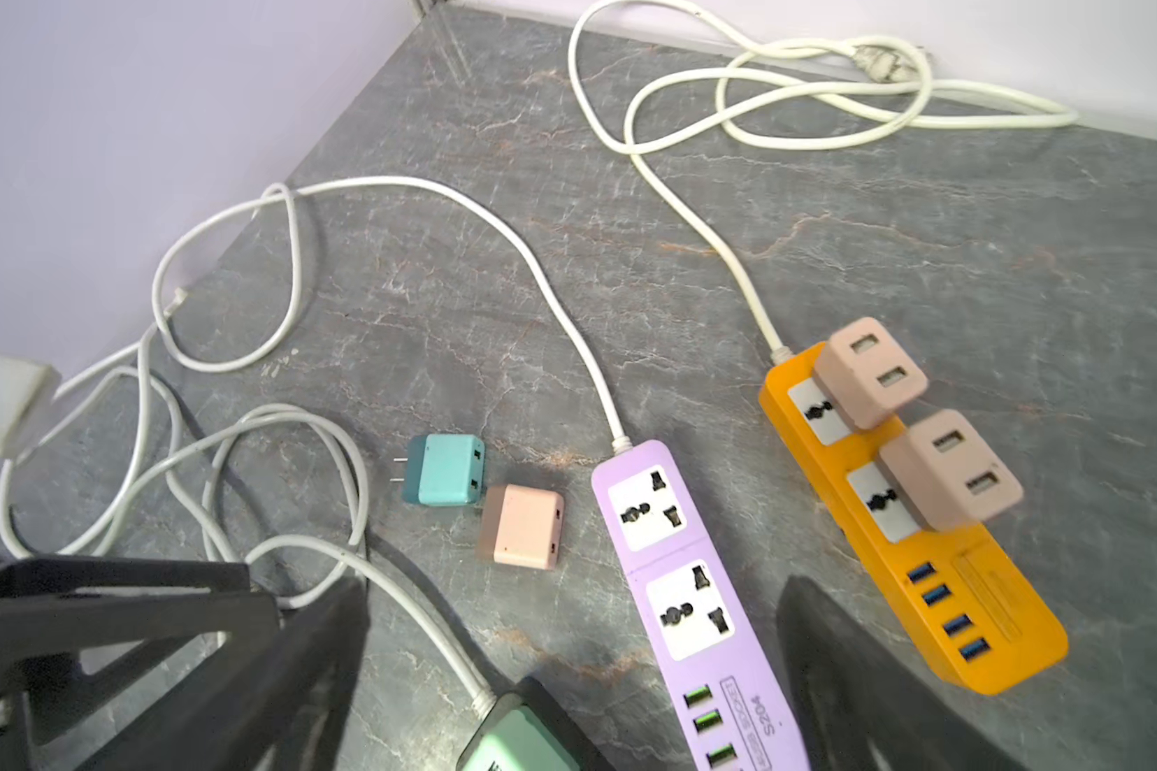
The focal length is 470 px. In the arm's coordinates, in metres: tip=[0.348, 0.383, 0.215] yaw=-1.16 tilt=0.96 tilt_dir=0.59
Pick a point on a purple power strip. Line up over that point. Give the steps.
Purple power strip: pixel (705, 644)
Going straight down, the gripper lands at: (648, 599)
Error right in the image ≈ 0.026 m
Error up in the image ≈ -0.018 m
Image right, in the arm's axes = (cos(yaw), sin(yaw)) = (cos(-1.16), sin(-1.16)) = (0.399, -0.917)
Image up, in the arm's axes = (-sin(yaw), cos(yaw)) = (0.917, 0.399)
Move = error right · image right + error up · image up = 0.026 · (0.399, -0.917) + (-0.018) · (0.917, 0.399) = (-0.006, -0.031) m
Target = tip + move = (0.348, 0.383) + (-0.006, -0.031) = (0.342, 0.352) m
Length of the move = √((-0.006)² + (-0.031)²) = 0.032 m
Lined up to begin with (within 0.02 m)? 0.032 ≥ 0.02, so no
